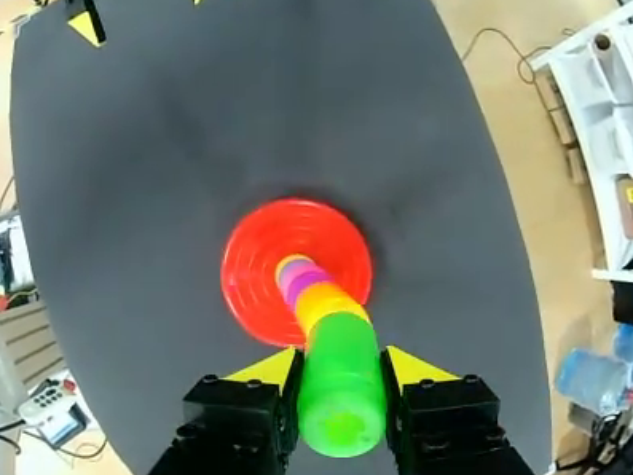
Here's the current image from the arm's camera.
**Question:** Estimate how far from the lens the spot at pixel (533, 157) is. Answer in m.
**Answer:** About 1.196 meters

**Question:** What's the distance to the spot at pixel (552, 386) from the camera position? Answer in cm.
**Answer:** About 122.7 centimeters

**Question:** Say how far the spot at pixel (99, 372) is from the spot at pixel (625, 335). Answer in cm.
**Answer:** About 224.8 centimeters

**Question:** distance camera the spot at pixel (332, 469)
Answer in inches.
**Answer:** About 15.1 inches

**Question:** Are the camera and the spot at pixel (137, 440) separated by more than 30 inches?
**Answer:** No

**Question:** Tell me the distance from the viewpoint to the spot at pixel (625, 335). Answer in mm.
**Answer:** About 1246 millimeters

